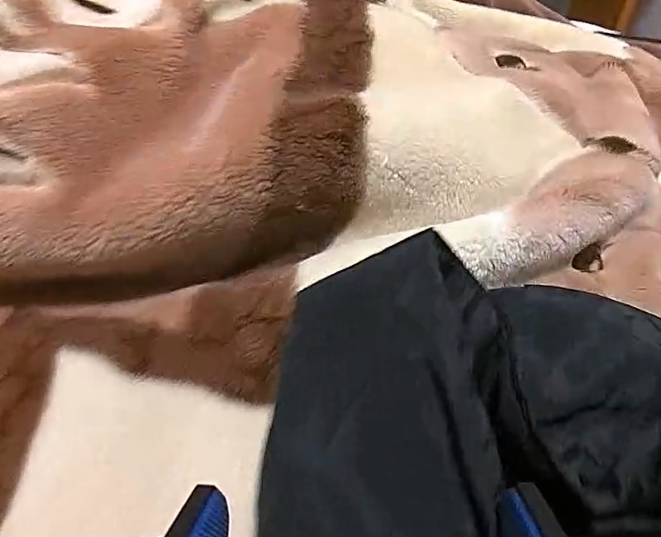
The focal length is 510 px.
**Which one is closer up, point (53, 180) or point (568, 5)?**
Point (53, 180).

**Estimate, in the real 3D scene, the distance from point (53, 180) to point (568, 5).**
2970 millimeters.

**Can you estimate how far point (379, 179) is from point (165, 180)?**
116 millimeters.

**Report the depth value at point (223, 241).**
262 millimeters.

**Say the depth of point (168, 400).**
215 millimeters.

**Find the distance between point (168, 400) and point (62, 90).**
178 millimeters.

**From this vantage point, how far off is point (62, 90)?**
240 millimeters.

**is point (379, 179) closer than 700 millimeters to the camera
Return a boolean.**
True

